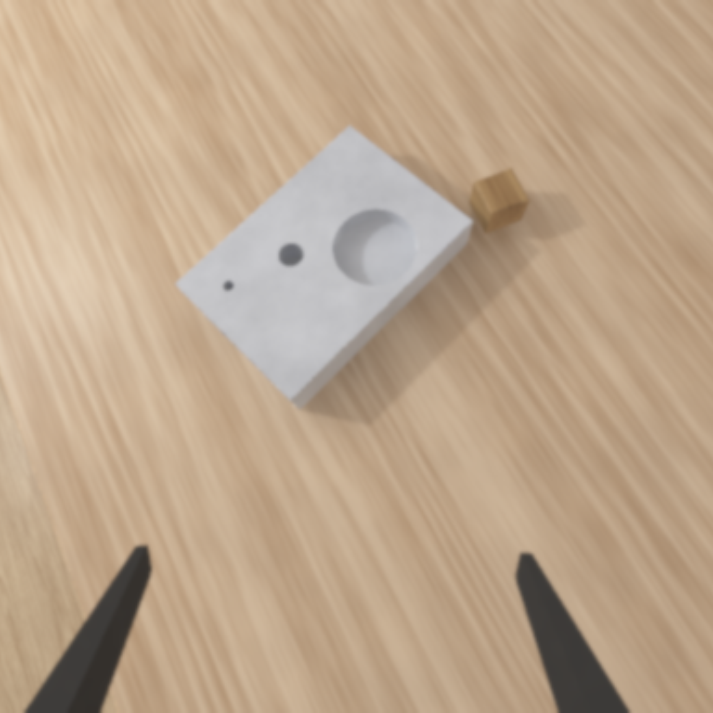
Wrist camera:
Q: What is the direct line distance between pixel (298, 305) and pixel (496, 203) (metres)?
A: Approximately 0.146 m.
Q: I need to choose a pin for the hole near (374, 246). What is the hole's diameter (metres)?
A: Approximately 0.055 m.
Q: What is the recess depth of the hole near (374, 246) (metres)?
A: Approximately 0.012 m.
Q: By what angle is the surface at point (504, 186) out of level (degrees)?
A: Approximately 0°.
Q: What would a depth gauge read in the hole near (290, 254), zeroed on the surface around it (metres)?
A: Approximately 0.019 m.
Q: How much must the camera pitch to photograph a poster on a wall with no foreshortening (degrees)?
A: Approximately 73°.
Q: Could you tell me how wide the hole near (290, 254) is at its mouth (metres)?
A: Approximately 0.017 m.
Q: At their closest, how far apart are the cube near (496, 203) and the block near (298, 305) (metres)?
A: Approximately 0.014 m.
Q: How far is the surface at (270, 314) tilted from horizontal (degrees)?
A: Approximately 0°.
